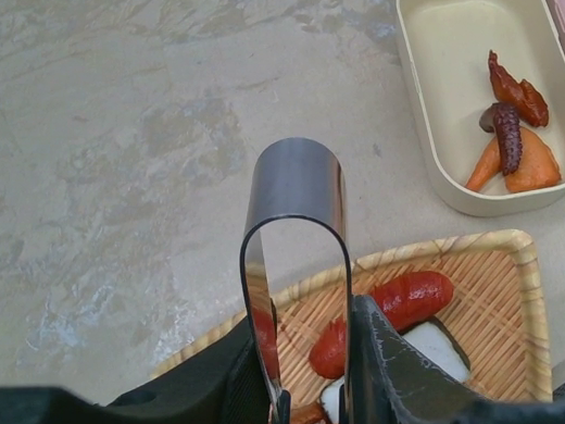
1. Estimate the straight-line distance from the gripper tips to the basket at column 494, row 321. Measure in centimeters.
15.0
